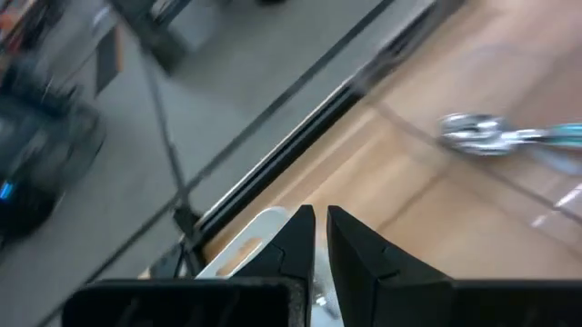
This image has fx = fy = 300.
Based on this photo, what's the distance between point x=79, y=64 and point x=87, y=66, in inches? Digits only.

15.4

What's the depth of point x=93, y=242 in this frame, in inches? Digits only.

84.9

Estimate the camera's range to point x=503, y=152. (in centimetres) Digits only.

24.5

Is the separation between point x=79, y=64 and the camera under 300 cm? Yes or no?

no

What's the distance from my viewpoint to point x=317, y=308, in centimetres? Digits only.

28.3

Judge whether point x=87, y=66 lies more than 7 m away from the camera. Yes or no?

no

